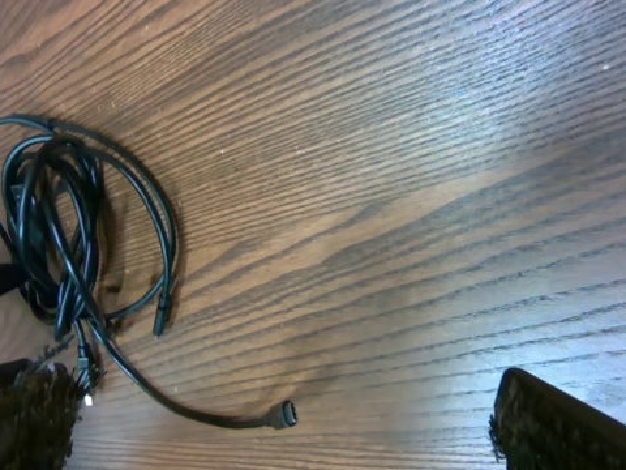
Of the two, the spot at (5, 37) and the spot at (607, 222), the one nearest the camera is the spot at (607, 222).
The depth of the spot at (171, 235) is 238 mm.
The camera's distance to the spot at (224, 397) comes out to 254 mm.
